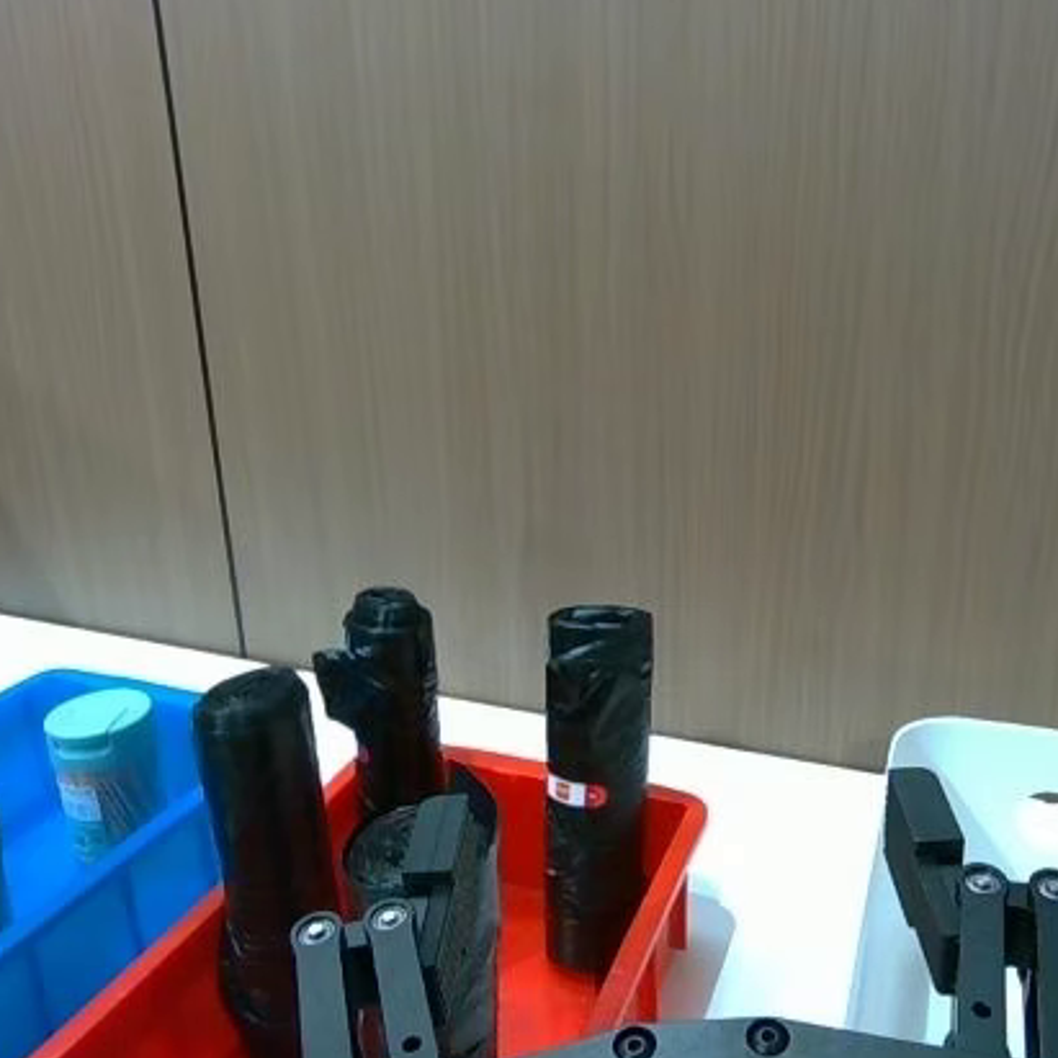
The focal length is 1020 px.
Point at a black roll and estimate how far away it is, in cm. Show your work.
Location: (595, 642)
Endpoints: (588, 971), (601, 606)
Size in pixels = √((601 - 588)² + (971 - 606)²) = 365 px
True size ≈ 16.3 cm
Distance = focal length · true size / size in pixels = 1020 · 16.3 / 365 = 45.6 cm
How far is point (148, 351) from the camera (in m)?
0.69
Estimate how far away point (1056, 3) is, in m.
0.46
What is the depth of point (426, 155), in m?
0.59
